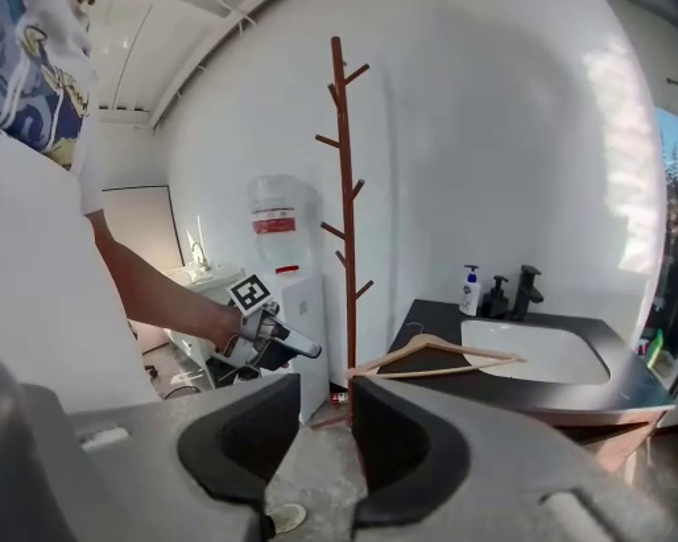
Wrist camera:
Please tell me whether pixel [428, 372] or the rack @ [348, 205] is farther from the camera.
rack @ [348, 205]

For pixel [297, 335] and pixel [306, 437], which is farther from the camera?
pixel [306, 437]

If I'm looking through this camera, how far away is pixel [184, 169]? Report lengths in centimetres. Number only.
153.8

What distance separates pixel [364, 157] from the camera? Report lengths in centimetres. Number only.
76.5

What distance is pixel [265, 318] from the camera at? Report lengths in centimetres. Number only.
32.1

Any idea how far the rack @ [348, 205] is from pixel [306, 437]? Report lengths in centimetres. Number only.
116.0

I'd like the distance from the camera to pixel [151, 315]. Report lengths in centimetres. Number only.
23.5

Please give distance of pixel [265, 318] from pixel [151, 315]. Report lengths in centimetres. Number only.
19.1

